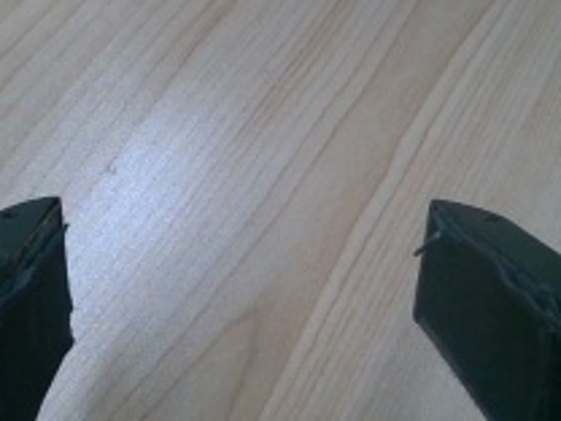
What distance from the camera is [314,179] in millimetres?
168

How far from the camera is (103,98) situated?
0.540ft

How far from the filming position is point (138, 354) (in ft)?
0.455

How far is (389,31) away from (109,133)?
0.314ft

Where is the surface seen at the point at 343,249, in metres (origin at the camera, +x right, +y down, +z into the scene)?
(0.017, 0.011, 0.162)

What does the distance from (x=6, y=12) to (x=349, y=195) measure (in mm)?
115

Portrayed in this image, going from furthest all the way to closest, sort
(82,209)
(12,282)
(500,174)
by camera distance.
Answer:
1. (500,174)
2. (82,209)
3. (12,282)

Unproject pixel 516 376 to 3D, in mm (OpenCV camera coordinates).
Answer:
(32, 23, 84)

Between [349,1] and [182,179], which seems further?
[349,1]

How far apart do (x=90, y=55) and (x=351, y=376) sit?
0.116 meters

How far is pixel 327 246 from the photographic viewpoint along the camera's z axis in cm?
16.1

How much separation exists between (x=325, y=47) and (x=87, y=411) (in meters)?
0.127

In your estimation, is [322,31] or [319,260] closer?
[319,260]

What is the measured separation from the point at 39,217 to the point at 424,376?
0.346 feet

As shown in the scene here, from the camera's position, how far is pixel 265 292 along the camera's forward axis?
0.152 m

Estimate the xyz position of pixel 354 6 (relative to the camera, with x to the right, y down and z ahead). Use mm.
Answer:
(23, -65, 197)

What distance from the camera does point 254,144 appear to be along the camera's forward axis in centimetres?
16.9

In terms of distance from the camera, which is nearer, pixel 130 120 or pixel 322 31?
pixel 130 120

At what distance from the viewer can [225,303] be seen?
149 mm

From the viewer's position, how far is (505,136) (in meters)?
0.188

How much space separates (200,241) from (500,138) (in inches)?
3.84

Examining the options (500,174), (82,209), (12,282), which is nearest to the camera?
(12,282)

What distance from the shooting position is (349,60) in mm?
188
